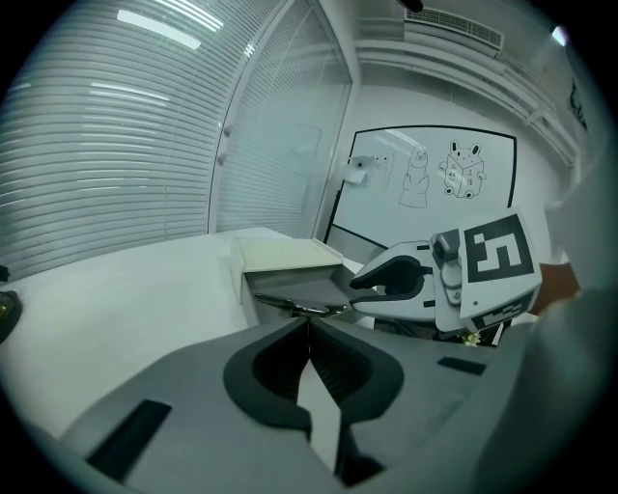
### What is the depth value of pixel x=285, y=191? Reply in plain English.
Close to 87.6 cm.

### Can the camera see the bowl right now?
No.

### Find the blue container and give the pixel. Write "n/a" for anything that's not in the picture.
n/a

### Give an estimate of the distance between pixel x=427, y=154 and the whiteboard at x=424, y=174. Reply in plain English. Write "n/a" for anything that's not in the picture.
roughly 13.7 cm

